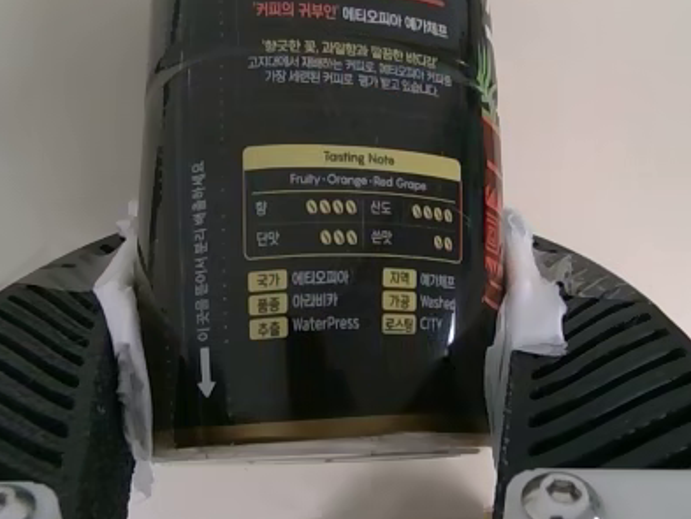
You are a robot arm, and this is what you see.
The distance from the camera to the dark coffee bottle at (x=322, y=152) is 0.095m.
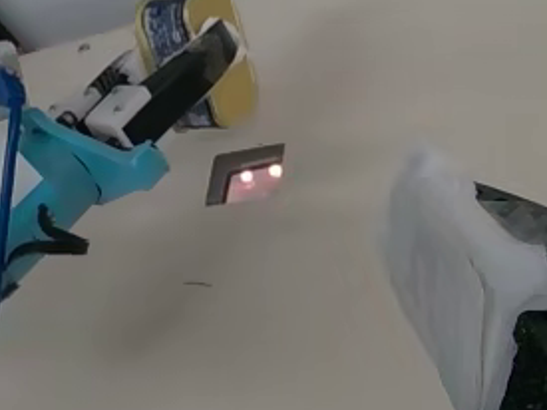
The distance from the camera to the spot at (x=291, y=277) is 0.544m.
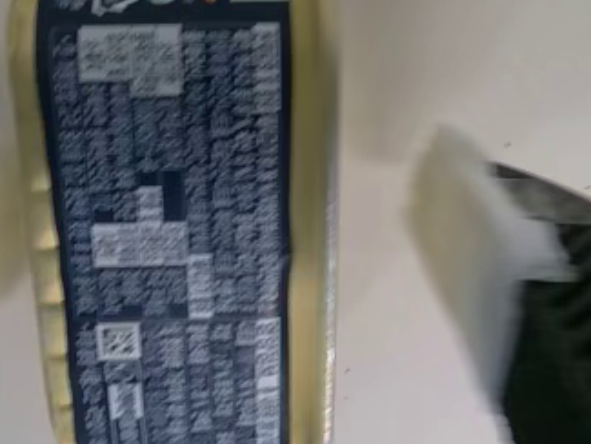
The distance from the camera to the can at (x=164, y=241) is 0.115m.
